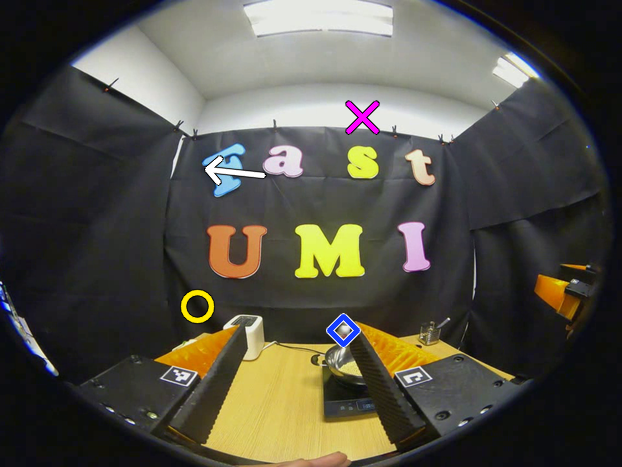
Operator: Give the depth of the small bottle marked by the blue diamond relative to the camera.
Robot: 64.3 centimeters from the camera.
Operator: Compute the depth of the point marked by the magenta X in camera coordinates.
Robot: Roughly 144.3 centimeters from the viewpoint.
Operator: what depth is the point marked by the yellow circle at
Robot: I'd estimate 86.3 centimeters.
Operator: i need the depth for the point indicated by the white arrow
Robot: 104.2 centimeters.
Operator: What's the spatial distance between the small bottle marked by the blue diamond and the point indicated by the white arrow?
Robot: Around 114.5 centimeters, point to point.
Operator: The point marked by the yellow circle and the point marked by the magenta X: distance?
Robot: I get 190.7 centimeters.
